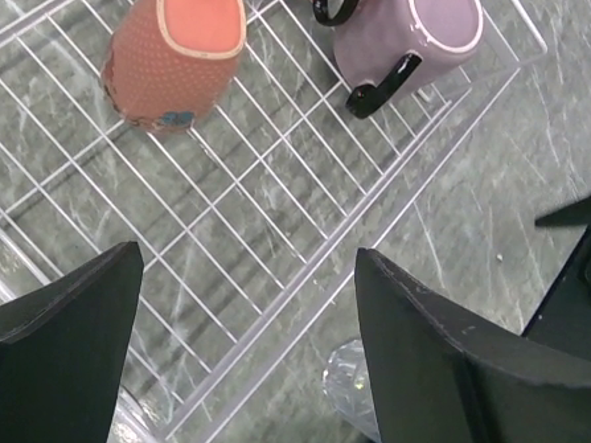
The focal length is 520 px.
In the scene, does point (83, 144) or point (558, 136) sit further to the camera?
point (558, 136)

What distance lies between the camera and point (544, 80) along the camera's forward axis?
61.3cm

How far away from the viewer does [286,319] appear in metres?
0.436

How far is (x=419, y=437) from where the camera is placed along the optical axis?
0.295ft

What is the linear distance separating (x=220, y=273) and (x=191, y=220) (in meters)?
0.048

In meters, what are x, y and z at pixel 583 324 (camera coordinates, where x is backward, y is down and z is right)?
(-0.592, 0.114, 0.319)

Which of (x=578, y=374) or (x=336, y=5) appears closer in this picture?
(x=578, y=374)

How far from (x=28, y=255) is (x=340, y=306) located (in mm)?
255

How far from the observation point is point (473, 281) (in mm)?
531

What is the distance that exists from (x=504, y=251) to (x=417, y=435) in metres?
0.503

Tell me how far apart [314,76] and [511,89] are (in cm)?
25.3

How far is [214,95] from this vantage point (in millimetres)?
307

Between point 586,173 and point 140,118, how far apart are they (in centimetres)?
53.8

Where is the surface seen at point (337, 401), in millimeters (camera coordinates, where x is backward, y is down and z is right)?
(-449, 152, 36)

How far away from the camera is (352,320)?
0.464 meters

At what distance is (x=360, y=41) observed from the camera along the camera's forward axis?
1.305 ft

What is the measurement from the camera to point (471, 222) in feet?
1.763

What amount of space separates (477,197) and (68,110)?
1.319 feet

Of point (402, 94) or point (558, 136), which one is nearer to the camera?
point (402, 94)

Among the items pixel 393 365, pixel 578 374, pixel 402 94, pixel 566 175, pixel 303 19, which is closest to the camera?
pixel 578 374

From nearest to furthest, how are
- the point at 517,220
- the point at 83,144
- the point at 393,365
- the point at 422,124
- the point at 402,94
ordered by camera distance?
1. the point at 393,365
2. the point at 83,144
3. the point at 402,94
4. the point at 422,124
5. the point at 517,220

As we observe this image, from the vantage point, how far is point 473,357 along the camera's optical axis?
7.4 centimetres

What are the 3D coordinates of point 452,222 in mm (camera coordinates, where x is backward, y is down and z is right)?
(-526, 1, 157)
